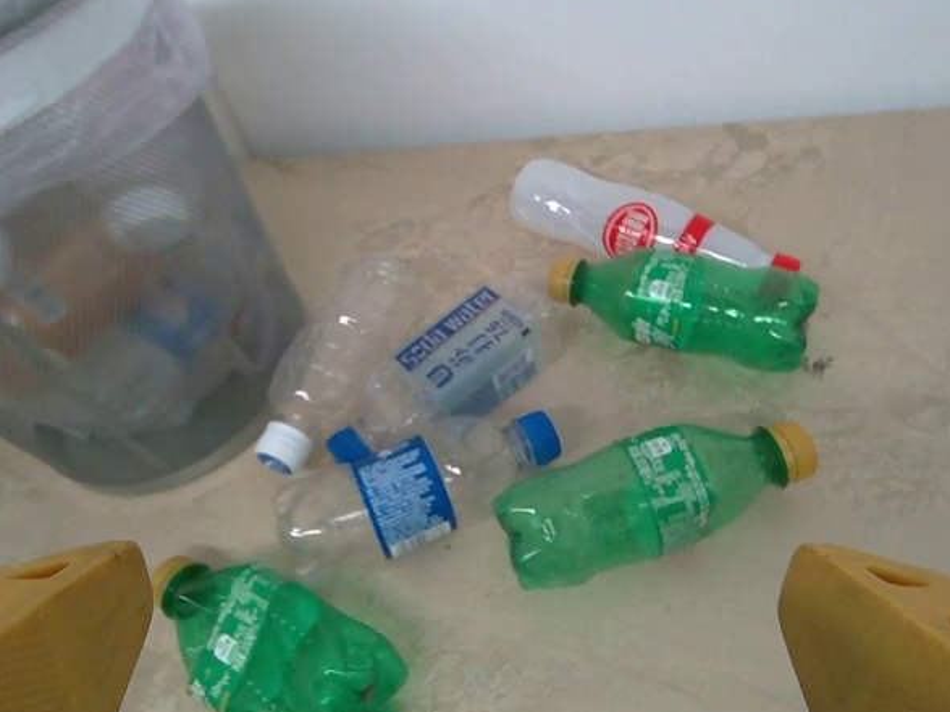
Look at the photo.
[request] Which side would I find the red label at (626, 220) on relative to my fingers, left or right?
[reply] right
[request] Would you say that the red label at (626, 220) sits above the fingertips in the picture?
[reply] yes
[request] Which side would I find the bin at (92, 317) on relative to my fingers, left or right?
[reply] left
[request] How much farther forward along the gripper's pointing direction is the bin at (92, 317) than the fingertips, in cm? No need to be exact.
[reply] 22 cm
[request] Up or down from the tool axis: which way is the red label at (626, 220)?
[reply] down
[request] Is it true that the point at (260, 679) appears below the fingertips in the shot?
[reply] yes
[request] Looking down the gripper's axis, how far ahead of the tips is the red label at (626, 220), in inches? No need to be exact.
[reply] 14 in
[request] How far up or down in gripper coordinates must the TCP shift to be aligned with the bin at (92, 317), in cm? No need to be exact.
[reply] down 6 cm
